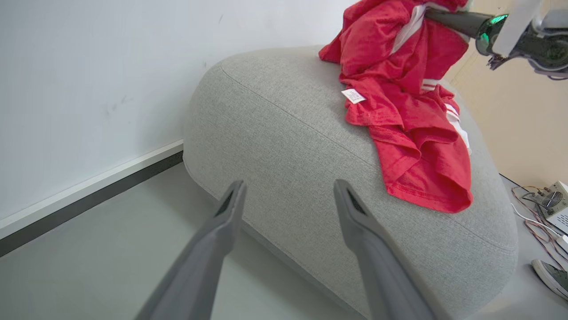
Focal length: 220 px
Tell me which of the point at <370, 96> and the point at <499, 152> sits nearer to the lens.
point at <370, 96>

How far is the point at <400, 29> away from the point at <33, 94>? (in cm)
48.6

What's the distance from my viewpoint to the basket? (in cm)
Can't see any basket.

Point to the seat.
<288, 133>

